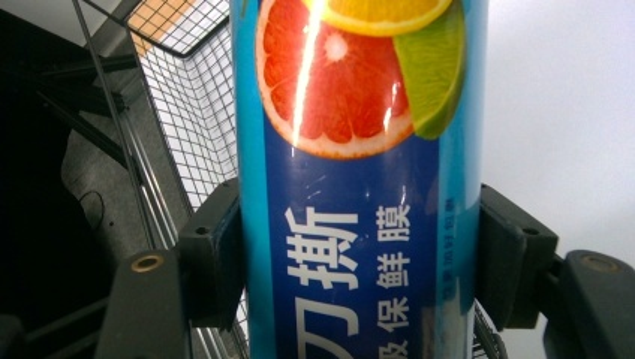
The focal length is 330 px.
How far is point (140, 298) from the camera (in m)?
0.057
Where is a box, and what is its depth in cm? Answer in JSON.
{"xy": [360, 225], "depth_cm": 6.2}
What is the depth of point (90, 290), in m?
1.068
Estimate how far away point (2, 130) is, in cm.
102.4
